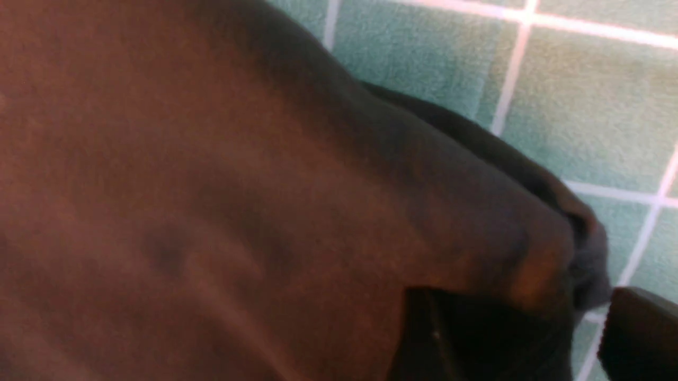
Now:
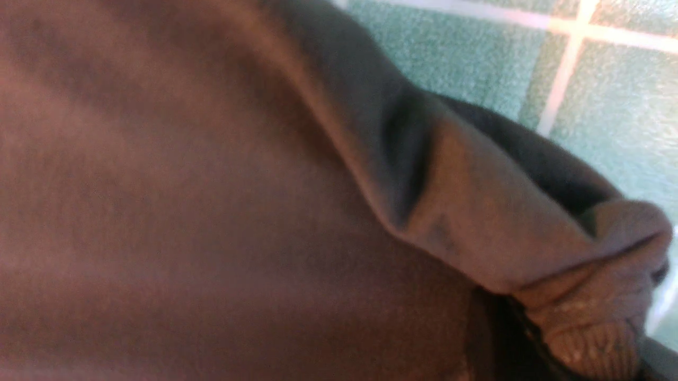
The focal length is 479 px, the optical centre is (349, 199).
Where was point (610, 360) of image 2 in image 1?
on the gripper
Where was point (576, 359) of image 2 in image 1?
on the gripper
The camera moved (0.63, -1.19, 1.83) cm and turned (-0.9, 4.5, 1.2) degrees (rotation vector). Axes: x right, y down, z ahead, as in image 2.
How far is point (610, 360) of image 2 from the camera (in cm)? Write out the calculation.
Same point in image 1: it moves with the camera, so can't triangulate
Estimated depth ~ 8.1 cm
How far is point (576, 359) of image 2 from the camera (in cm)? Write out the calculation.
Same point in image 1: it moves with the camera, so can't triangulate
Estimated depth ~ 8.4 cm
